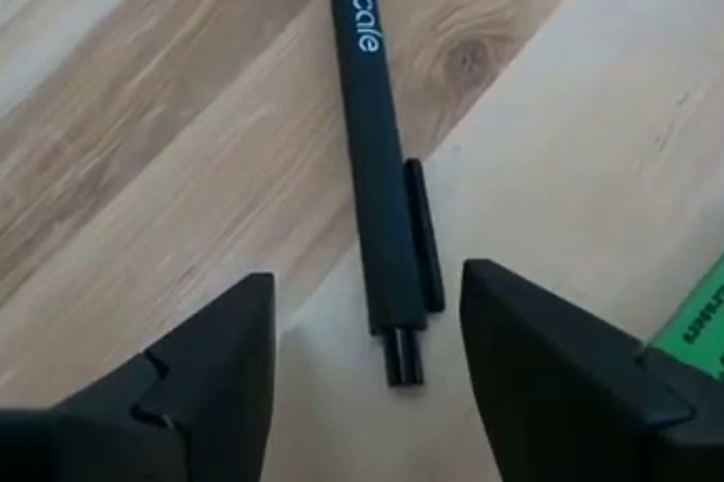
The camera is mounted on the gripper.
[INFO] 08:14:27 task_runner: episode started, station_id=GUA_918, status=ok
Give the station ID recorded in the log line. GUA_918
Q: how far are the fingertips from the black pen @ (367, 87)? 0.046 metres.
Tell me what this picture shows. The picture shows a black pen with white lettering on a wooden surface, with a gripper's dark fingers on either side of its lower end and part of a green object at the right edge.
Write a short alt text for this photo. A black pen lies on a wooden surface between two dark gripper fingers.
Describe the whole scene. A dark pen with a clip and some white lettering rests on a light wooden surface with visible grain and a knot. Two black gripper fingers reach in from the bottom, one on each side of the pen's end. Part of a green item with dark printing shows at the right edge.
